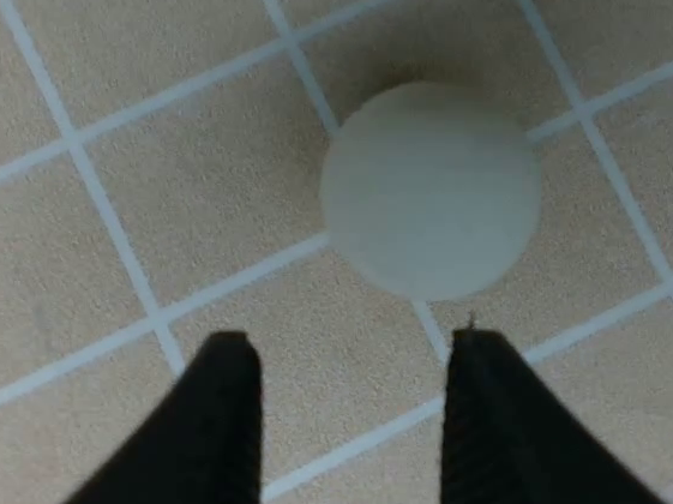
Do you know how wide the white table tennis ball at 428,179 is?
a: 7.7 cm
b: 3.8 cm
b

